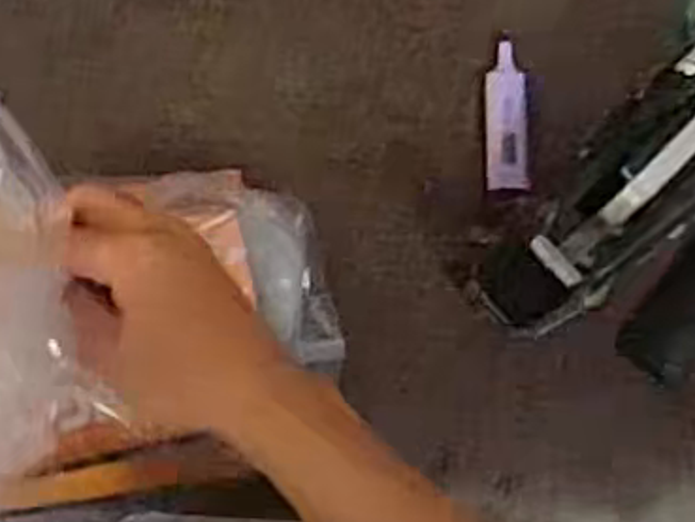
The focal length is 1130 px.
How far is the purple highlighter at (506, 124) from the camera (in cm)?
69.9
